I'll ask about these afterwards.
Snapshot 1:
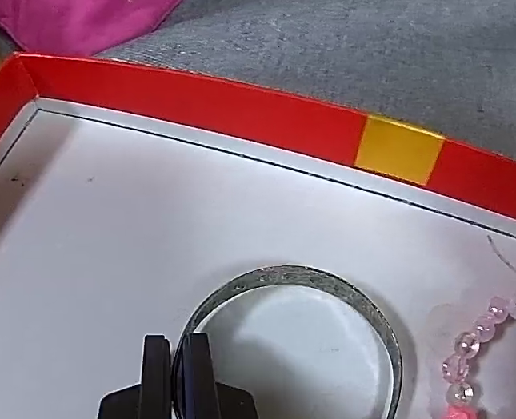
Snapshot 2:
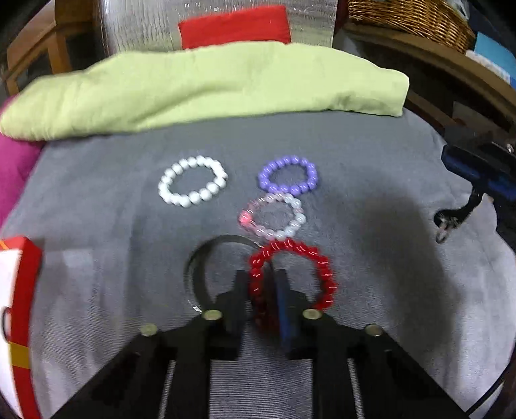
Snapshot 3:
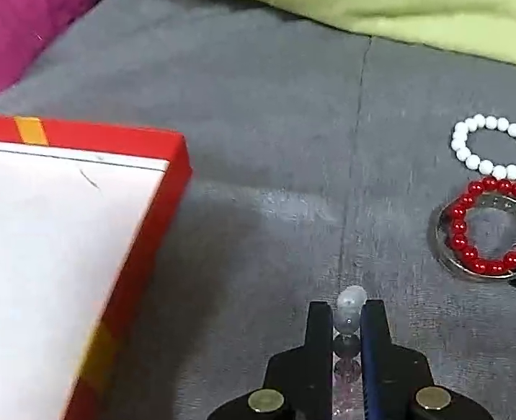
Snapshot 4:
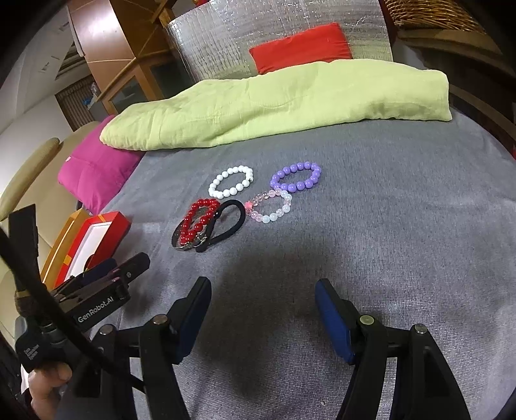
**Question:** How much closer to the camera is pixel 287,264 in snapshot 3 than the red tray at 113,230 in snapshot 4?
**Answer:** 38 millimeters

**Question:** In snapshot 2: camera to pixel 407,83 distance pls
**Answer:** around 278 millimeters

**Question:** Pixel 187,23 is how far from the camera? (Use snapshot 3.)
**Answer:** around 401 millimeters

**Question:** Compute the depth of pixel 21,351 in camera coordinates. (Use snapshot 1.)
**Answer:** around 128 millimeters

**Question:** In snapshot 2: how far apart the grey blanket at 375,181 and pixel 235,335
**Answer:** around 201 millimeters

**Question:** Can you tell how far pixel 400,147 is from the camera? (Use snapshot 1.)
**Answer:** around 148 millimeters

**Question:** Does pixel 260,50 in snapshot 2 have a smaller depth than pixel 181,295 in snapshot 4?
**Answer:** nope

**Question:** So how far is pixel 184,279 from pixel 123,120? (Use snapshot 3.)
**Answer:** around 147 millimeters

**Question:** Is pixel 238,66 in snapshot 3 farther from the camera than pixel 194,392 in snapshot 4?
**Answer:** yep

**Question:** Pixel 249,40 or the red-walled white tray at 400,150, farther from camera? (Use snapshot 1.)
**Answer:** pixel 249,40

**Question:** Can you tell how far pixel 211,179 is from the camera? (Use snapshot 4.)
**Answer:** around 293 millimeters

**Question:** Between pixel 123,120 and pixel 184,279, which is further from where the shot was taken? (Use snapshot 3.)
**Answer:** pixel 123,120

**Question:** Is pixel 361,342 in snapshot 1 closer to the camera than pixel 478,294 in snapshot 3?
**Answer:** yep

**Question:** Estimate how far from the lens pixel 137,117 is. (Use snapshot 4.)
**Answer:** around 382 millimeters

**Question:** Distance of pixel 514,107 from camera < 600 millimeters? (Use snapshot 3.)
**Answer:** yep

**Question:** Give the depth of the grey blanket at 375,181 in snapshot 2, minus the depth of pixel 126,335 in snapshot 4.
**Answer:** 130 millimeters

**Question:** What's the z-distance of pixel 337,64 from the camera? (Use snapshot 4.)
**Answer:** around 287 millimeters

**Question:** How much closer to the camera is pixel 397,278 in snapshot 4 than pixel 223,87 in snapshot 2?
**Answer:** 153 millimeters

